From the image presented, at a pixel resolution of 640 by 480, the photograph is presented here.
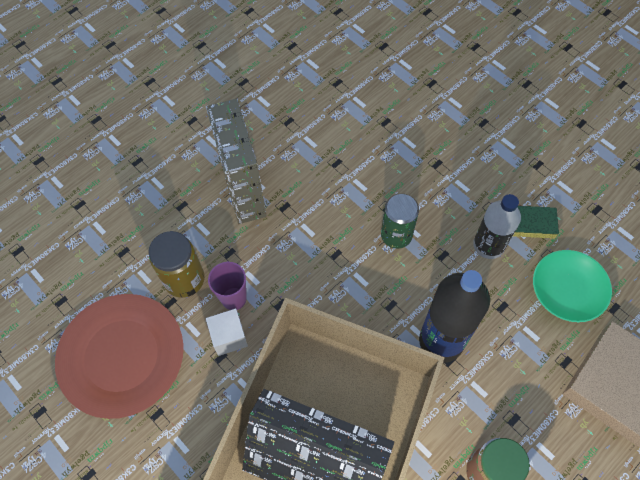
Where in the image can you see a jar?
(499, 461)

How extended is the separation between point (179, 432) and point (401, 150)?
0.75 m

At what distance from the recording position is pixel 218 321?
1.28m

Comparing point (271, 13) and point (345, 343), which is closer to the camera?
point (345, 343)

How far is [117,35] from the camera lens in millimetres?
1661

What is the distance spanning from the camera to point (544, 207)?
141.3cm

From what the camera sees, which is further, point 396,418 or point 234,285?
point 234,285

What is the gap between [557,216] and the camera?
55.30 inches

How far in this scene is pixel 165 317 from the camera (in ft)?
4.37

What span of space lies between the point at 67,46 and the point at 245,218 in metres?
0.66

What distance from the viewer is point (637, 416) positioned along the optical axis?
47.41 inches

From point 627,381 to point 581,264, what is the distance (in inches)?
9.85

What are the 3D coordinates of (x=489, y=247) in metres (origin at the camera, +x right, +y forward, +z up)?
(0.335, 1.349, -0.015)

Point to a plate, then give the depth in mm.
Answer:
(119, 356), 1310 mm

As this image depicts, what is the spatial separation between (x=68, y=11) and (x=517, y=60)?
1103 mm

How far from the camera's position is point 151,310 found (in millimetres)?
1341

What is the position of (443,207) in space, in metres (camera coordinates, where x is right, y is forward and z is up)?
(0.261, 1.445, 0.069)

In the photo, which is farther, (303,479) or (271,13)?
(271,13)

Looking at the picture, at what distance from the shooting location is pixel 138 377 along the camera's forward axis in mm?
1292
